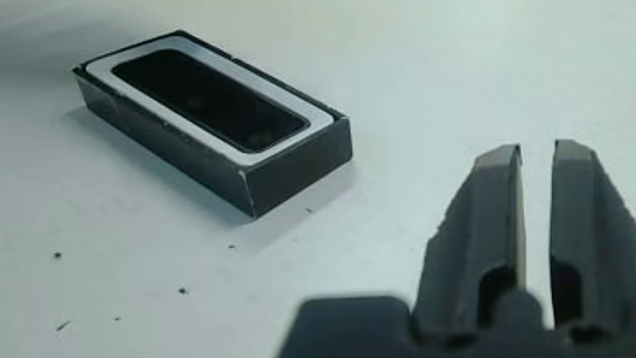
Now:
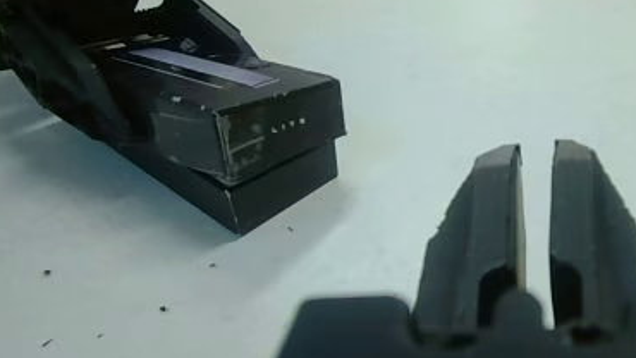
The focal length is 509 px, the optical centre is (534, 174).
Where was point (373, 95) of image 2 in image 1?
[382, 79]
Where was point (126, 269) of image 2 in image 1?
[140, 251]
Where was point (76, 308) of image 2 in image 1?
[91, 291]
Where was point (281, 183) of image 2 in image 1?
[296, 164]
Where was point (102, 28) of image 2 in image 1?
moved
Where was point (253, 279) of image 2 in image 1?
[272, 260]
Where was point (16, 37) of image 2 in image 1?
moved
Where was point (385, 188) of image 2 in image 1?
[400, 170]
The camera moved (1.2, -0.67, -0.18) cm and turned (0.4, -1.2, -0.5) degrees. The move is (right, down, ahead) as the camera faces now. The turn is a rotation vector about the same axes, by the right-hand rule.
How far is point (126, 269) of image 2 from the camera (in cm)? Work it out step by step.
In image 1: (140, 251)
Lens distortion: small
Corrected for the turn = (140, 251) rotated by (-0.4, 1.2, 0.5) degrees = (156, 250)
Disparity in x = 156 - 126 = 30 px
Pixels from centre = 156 - 534 = -378 px
Depth = (focal length * move right - pixels from centre * move ahead) / disparity = (509 * 1.2 - (-378) * (-0.18)) / 30 = (610.8 - 68.04) / 30 = 542.76 / 30 = 18.1 cm
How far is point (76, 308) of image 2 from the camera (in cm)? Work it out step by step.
In image 1: (91, 291)
Lens distortion: too large to triangulate
Depth by eye ~ 16.3 cm
